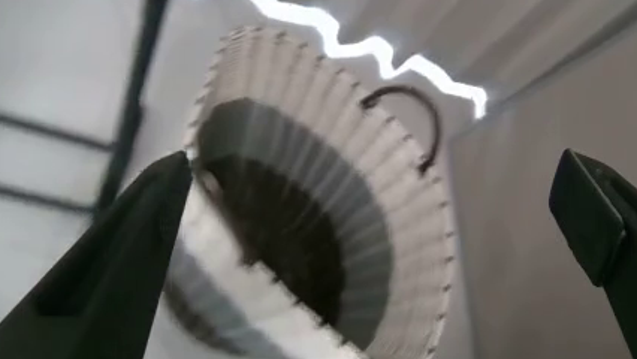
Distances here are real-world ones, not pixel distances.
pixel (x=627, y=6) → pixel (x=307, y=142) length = 37 inches
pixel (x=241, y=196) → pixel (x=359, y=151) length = 12 inches
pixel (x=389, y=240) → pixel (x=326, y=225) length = 7 inches
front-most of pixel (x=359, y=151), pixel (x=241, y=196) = pixel (x=359, y=151)
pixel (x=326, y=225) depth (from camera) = 38 inches
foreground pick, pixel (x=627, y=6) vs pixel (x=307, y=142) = pixel (x=307, y=142)
